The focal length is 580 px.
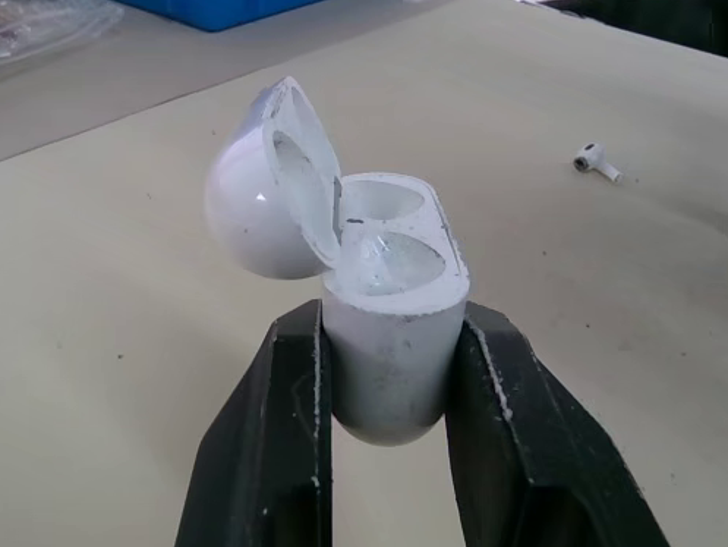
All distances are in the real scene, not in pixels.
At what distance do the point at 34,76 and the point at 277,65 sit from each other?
158 millimetres

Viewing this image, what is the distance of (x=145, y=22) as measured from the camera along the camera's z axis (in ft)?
1.46

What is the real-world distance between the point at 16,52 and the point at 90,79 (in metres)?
0.04

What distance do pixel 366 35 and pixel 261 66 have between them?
129 mm

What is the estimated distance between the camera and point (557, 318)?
22.5 cm

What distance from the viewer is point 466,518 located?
75mm

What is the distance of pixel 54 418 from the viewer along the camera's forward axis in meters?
0.16

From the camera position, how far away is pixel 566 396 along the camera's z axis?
0.229 feet

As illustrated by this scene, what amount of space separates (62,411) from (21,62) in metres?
0.29

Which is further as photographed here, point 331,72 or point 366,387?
point 331,72

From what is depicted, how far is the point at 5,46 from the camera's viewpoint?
332 millimetres

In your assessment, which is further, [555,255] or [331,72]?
[331,72]

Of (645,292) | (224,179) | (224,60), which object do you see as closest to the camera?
(224,179)

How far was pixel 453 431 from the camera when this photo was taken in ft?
0.27

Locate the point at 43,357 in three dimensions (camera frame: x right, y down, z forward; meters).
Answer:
(-0.101, 0.026, 0.175)

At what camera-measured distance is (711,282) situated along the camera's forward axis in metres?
0.26

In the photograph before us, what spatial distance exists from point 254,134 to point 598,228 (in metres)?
0.25

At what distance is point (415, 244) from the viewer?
0.09 metres

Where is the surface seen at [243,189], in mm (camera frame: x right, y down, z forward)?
(-14, -10, 66)

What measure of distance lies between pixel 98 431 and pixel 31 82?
269mm

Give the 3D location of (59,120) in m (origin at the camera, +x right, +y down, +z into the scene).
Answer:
(-0.164, -0.082, 0.302)

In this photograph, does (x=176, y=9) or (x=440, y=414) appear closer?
(x=440, y=414)

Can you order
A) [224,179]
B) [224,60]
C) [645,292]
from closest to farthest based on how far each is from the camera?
[224,179] < [645,292] < [224,60]
